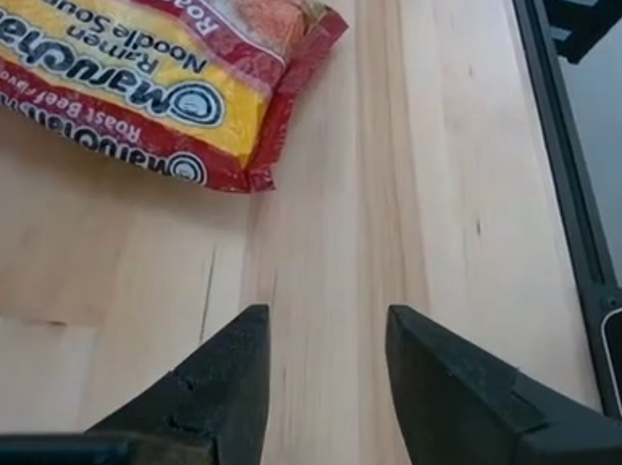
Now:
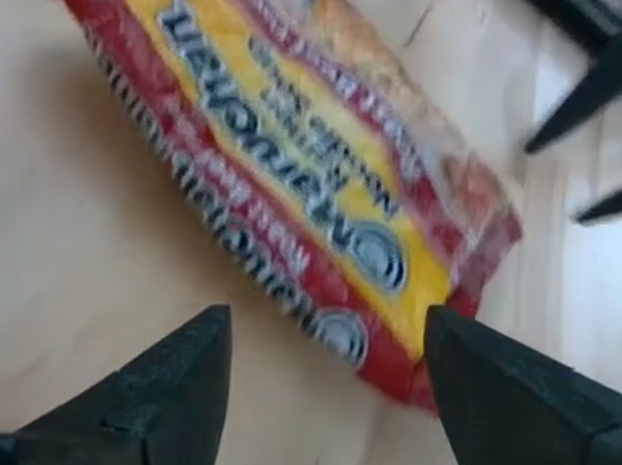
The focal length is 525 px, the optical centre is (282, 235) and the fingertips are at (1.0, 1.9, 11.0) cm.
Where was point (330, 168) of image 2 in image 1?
[140, 58]
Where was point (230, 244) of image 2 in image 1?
[88, 143]
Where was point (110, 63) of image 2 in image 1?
out of view
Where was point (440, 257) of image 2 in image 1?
[251, 81]
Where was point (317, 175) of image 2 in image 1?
[129, 68]
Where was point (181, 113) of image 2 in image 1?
[12, 76]
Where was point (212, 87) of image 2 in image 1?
[26, 45]
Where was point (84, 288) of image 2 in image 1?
[14, 212]
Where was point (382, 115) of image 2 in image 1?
out of view
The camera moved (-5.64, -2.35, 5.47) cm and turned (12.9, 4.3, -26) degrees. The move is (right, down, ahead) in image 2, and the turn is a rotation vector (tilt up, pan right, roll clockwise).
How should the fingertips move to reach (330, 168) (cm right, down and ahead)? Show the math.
In image 1: (140, 58)
Lens distortion: small
With the camera's turn undone = (140, 58) rotated by (-12.9, -4.3, 26) degrees = (171, 127)
Disparity in x = 171 − 330 = -159 px
Pixels from centre = 171 − 282 = -111 px
Depth = (focal length × move right − pixels from centre × move ahead) / disparity = (525 × (-5.64) − (-111) × 5.47) / (-159) = (-2961 − (-607.17)) / (-159) = -2353.83 / (-159) = 14.8 cm
Right of the camera = (x − centre x) × depth / focal length = (330 − 282) × 14.8 / 525 = 1.4 cm
Down from the camera = (y − centre y) × depth / focal length = (168 − 235) × 14.8 / 525 = -1.9 cm
From the fingertips = (right, down, depth) − fingertips = (1.4, -1.9, 14.8) − (1.0, 1.9, 11.0) = (0.4, -3.8, 3.8) cm
Between the fingers? no
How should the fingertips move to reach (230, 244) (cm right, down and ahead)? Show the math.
In image 1: (88, 143)
Lens distortion: small
With the camera's turn undone = (88, 143) rotated by (-12.9, -4.3, 26) degrees = (84, 173)
Disparity in x = 84 − 230 = -146 px
Pixels from centre = 84 − 282 = -198 px
Depth = (focal length × move right − pixels from centre × move ahead) / disparity = (525 × (-5.64) − (-198) × 5.47) / (-146) = (-2961 − (-1083.06)) / (-146) = -1877.94 / (-146) = 12.9 cm
Right of the camera = (x − centre x) × depth / focal length = (230 − 282) × 12.9 / 525 = -1.3 cm
Down from the camera = (y − centre y) × depth / focal length = (244 − 235) × 12.9 / 525 = 0.2 cm
From the fingertips = (right, down, depth) − fingertips = (-1.3, 0.2, 12.9) − (1.0, 1.9, 11.0) = (-2.3, -1.7, 1.9) cm
Between the fingers? no
